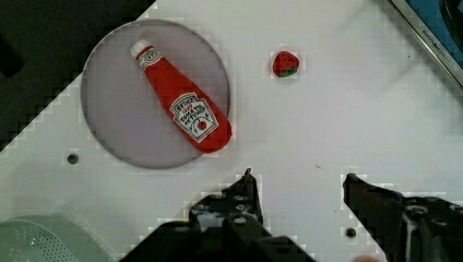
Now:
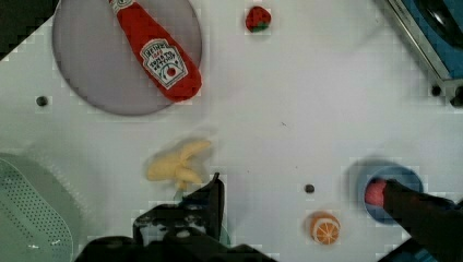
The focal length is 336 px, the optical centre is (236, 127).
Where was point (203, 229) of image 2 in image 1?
on the gripper
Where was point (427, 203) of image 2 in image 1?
on the gripper
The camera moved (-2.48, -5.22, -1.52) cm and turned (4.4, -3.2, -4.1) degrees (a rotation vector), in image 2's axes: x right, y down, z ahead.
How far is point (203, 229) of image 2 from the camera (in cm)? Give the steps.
In image 1: it moves with the camera, so can't triangulate
Depth: about 10.8 cm
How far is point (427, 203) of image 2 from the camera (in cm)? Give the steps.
In image 1: it moves with the camera, so can't triangulate
Depth: about 13.5 cm
